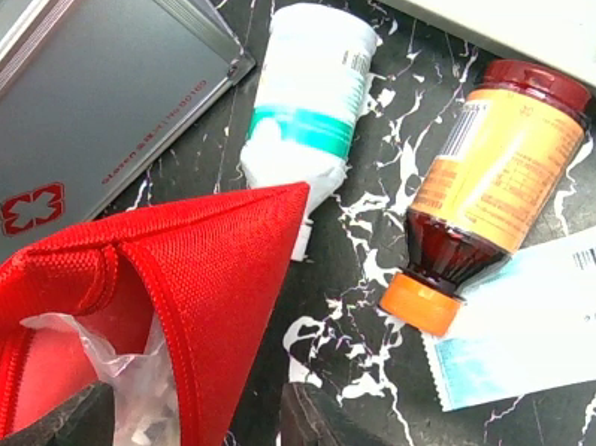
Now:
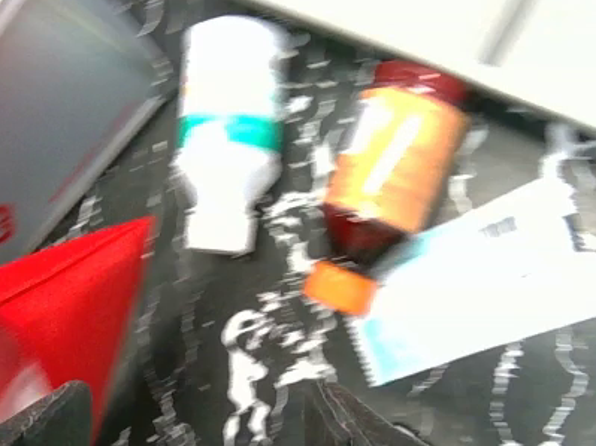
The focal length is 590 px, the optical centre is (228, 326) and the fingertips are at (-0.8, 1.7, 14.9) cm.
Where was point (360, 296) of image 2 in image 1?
[440, 313]
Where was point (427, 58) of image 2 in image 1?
[544, 59]
